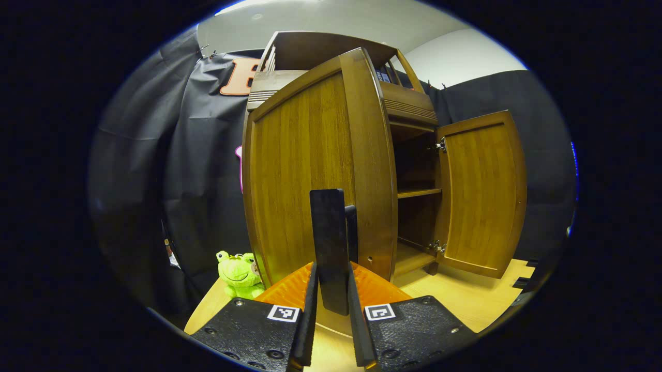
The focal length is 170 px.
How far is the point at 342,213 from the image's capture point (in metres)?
0.112

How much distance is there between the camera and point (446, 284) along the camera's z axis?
0.346 meters

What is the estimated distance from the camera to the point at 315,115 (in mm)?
181

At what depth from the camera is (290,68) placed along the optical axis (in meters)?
0.605

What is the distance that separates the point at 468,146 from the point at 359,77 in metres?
0.375

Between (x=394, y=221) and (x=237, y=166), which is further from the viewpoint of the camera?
(x=237, y=166)

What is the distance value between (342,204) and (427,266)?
591 mm

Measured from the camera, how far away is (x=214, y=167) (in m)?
0.507

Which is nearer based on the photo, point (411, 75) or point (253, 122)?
point (253, 122)

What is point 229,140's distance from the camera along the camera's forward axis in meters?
0.540

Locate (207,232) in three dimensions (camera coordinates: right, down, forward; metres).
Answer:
(-0.469, 0.188, 0.476)

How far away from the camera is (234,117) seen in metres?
0.542

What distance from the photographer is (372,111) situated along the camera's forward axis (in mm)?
137

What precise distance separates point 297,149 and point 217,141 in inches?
20.69

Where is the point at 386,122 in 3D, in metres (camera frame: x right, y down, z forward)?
(0.050, -0.068, 0.133)

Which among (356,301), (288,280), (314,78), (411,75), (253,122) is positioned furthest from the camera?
(411,75)

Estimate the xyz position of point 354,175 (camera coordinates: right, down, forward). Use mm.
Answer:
(22, -13, 152)

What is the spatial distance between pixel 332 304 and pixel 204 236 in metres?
0.606

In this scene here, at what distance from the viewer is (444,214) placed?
416mm

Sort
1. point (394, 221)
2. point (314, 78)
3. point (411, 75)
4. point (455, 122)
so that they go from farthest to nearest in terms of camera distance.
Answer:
point (455, 122) → point (411, 75) → point (314, 78) → point (394, 221)

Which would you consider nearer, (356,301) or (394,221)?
(356,301)

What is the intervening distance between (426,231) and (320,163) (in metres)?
0.518

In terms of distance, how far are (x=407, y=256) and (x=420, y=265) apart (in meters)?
0.089
